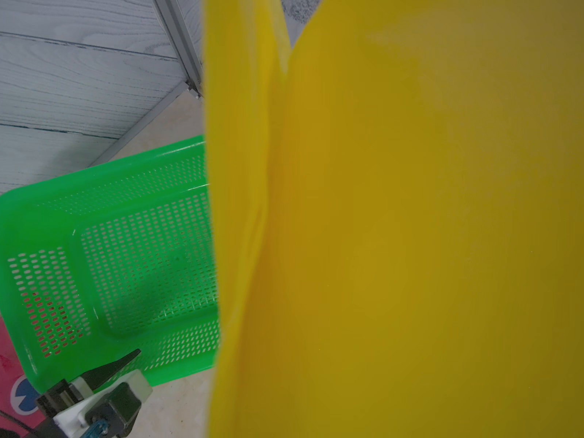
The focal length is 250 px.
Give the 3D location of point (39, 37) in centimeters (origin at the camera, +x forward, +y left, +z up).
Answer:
(33.0, 35.0, 23.4)

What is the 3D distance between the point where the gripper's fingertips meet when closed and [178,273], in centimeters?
34.4

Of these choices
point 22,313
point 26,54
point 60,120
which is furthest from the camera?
point 60,120

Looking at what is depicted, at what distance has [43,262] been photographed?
1.017 ft

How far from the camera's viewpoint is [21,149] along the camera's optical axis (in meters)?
0.380

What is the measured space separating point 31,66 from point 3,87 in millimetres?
47

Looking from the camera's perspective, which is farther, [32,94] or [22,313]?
[32,94]

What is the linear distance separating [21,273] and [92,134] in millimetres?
264

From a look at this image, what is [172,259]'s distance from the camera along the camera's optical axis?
38.6cm

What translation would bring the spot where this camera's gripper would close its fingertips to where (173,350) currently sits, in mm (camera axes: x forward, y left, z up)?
(239, 164, -119)

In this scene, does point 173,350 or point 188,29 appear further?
point 188,29

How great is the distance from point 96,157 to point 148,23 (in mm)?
247

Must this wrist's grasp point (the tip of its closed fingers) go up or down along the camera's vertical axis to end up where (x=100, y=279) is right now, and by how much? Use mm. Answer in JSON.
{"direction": "down", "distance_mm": 33}

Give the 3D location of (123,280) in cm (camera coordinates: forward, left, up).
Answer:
(36.7, 26.5, -9.0)

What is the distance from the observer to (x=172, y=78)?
19.30 inches

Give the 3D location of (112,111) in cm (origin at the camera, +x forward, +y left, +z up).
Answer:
(44.5, 33.5, 18.5)

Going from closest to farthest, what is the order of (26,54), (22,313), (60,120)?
1. (22,313)
2. (26,54)
3. (60,120)

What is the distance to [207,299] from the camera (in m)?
0.387

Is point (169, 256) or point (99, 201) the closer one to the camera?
point (99, 201)

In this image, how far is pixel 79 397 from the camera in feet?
0.810

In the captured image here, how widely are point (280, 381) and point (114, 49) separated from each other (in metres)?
0.517

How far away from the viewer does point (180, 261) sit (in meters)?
0.388

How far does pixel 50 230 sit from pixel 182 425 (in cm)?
32.6

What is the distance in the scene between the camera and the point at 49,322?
29.8 cm

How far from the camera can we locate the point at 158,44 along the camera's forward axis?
0.439 metres

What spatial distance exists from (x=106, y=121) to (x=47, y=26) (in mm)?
141
